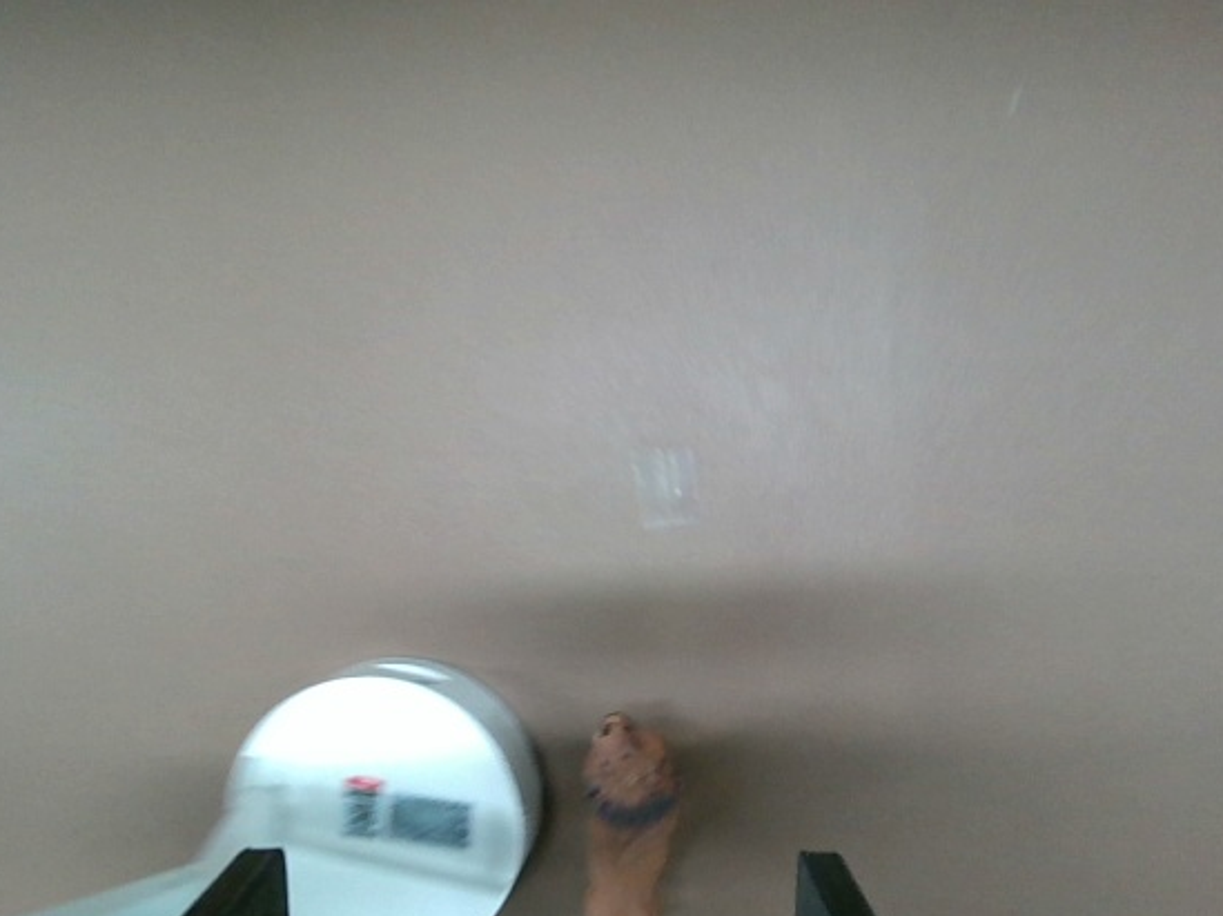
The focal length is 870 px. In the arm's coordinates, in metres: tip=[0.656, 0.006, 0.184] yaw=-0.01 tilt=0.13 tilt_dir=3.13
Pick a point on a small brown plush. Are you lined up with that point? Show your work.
Small brown plush: pixel (629, 778)
Where the gripper would land: (636, 656)
Gap right in the picture ≈ 0.004 m
Gap up in the picture ≈ -0.025 m
Picture right, in the arm's axes = (cos(yaw), sin(yaw)) = (cos(-0.01), sin(-0.01)) = (1.000, -0.010)
Picture up, in the arm's axes = (-sin(yaw), cos(yaw)) = (0.010, 1.000)
Move = gap right × picture right + gap up × picture up = 0.004 × (1.000, -0.010) + (-0.025) × (0.010, 1.000) = (0.004, -0.025) m
Target = tip + move = (0.656, 0.006) + (0.004, -0.025) = (0.660, -0.019) m
Distance to move = √(0.004² + (-0.025)²) = 0.025 m
Lined up (within 0.02 m)? 0.025 ≥ 0.02, so no
